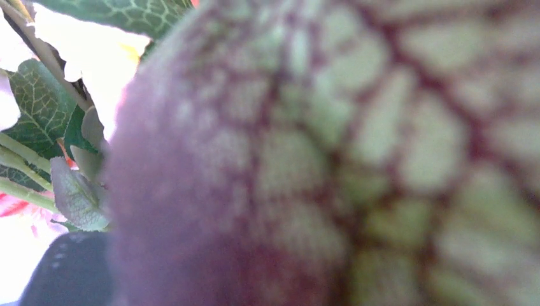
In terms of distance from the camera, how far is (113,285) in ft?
0.101

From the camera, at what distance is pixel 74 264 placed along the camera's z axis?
0.031 metres

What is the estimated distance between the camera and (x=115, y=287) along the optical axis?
0.031m

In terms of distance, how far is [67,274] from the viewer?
3.1cm

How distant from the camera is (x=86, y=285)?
0.030 metres

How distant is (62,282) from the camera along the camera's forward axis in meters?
0.030
